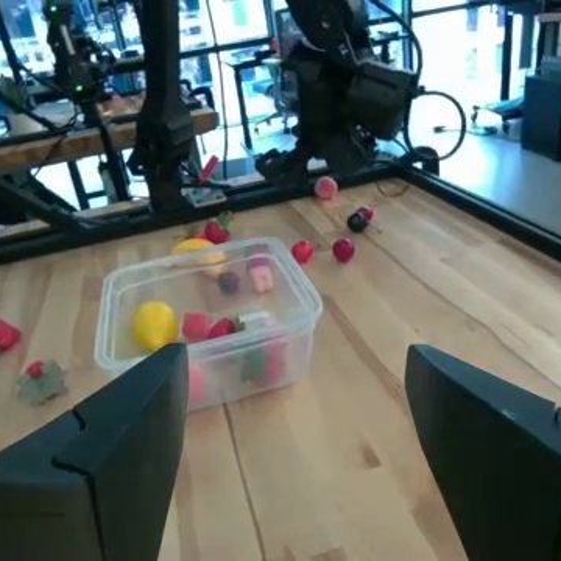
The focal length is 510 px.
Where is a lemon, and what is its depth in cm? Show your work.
Position in the image: (156, 324)
Edges: (133, 326), (176, 326)
Size in pixels = 176 - 133 = 43 px
Real size ≈ 3.9 cm
Distance from the camera = focal length * real size / size in pixels = 510 * 3.9 / 43 = 46.3 cm
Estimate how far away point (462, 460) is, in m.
0.09
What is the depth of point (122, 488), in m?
0.07
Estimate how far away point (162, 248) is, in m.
0.70
